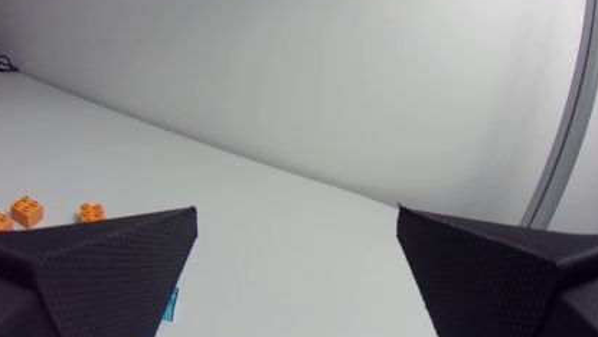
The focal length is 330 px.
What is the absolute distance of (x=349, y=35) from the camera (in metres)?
0.711

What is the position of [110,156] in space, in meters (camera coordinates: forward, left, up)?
(0.536, 0.348, 0.014)

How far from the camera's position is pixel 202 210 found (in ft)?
1.603

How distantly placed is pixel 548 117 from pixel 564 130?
0.870 ft

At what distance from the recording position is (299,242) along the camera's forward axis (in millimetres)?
495

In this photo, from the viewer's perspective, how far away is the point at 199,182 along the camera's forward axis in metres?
0.579

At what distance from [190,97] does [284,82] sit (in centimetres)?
24.0

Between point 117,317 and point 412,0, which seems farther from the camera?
point 412,0

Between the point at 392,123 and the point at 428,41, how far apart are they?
221 millimetres

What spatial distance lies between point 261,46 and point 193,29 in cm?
17.9

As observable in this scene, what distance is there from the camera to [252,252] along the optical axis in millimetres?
429

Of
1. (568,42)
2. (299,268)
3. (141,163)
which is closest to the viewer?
(299,268)

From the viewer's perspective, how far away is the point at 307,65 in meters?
0.738

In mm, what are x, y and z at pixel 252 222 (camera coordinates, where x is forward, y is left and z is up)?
(507, 72, -85)

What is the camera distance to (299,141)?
796 mm

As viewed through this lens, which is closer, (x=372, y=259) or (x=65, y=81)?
(x=372, y=259)

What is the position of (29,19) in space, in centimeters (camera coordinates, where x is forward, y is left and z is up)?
(72.2, 89.7, 45.6)

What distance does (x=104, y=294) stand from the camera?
5.7cm

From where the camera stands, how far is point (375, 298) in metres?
0.405

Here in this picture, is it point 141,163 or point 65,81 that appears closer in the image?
point 141,163

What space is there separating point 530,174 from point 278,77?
76.9 cm

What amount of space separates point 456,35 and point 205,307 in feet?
2.531

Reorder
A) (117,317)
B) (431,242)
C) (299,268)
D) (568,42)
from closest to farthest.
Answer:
1. (117,317)
2. (431,242)
3. (299,268)
4. (568,42)
